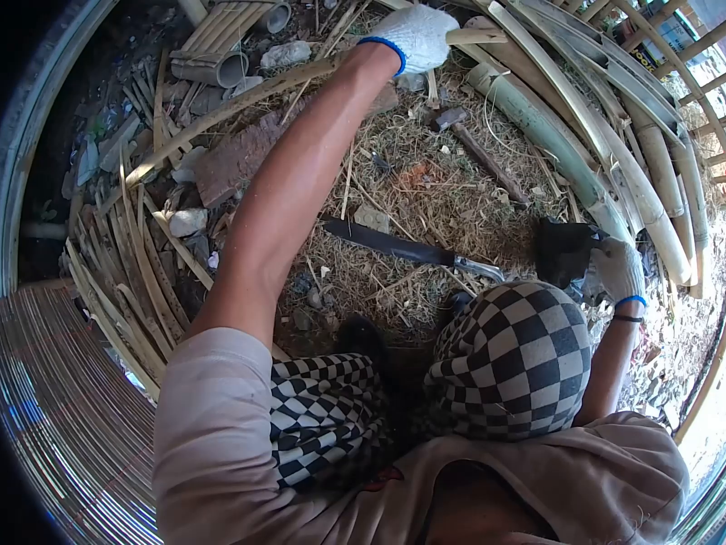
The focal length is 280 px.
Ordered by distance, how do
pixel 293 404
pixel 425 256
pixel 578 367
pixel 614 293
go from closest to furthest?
1. pixel 578 367
2. pixel 293 404
3. pixel 614 293
4. pixel 425 256

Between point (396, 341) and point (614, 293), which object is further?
point (396, 341)

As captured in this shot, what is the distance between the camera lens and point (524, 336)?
167mm

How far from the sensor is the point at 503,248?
21.62 inches

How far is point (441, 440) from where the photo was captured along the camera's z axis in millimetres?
236

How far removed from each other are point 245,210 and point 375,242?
0.37 metres

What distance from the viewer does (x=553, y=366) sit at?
152mm

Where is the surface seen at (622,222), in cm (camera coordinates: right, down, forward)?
(65.4, -13.1, 47.2)

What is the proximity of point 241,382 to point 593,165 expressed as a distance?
2.684 feet

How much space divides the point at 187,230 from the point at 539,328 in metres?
0.71

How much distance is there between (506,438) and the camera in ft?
0.65

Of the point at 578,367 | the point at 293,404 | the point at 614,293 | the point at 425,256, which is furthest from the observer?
the point at 425,256

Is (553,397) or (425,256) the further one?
(425,256)

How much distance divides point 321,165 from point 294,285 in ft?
1.26

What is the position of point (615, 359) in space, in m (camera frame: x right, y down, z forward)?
(0.360, 0.132, 0.266)

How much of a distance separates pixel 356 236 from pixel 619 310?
50.5cm

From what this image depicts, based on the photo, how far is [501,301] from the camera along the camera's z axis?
20.5cm

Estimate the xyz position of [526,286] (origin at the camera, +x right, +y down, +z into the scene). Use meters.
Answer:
(0.133, 0.012, 0.201)

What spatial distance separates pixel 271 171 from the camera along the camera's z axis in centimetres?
22.0

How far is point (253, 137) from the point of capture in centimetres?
52.4

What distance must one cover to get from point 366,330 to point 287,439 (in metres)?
0.38

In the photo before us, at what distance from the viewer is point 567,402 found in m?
0.16
